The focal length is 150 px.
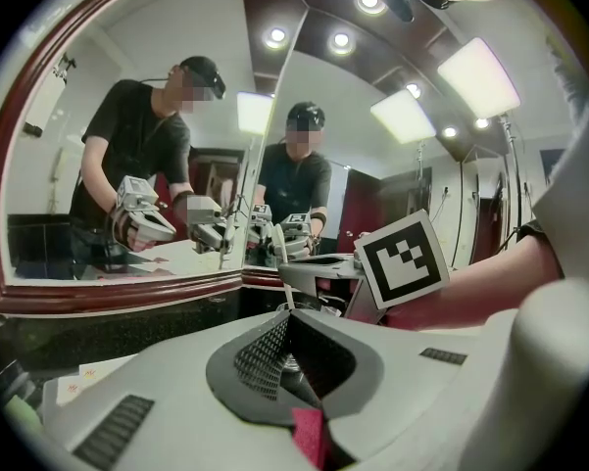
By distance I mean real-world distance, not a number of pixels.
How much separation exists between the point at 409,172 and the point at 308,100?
1.64m

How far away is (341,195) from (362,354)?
2.03m

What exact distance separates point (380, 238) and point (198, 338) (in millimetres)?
145

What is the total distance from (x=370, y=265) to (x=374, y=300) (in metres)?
0.03

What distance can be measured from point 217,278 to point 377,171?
8.195ft

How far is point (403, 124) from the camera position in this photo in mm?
727

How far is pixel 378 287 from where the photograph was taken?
0.12m

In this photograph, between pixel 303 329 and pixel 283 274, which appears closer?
pixel 303 329

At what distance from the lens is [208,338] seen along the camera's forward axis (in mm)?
63

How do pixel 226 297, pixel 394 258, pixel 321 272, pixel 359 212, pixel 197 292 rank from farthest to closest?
pixel 359 212, pixel 226 297, pixel 197 292, pixel 321 272, pixel 394 258

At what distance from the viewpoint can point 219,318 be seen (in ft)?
0.78

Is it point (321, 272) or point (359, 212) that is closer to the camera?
point (321, 272)

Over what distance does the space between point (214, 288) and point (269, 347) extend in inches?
7.43

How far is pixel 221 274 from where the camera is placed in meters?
0.24

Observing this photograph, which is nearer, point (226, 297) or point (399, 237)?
point (399, 237)

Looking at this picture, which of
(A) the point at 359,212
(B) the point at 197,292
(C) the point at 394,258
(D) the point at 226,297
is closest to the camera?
(C) the point at 394,258

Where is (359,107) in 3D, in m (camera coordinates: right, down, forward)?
(0.589, -1.150, 1.025)

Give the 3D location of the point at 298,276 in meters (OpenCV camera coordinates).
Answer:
(0.005, 0.051, 0.181)

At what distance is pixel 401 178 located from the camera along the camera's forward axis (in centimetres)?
180.1

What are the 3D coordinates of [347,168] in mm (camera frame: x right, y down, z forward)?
(746, -934, 1921)

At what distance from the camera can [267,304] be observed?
0.29m

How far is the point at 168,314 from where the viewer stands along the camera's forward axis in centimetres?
15.7

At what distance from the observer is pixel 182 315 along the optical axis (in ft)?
0.58
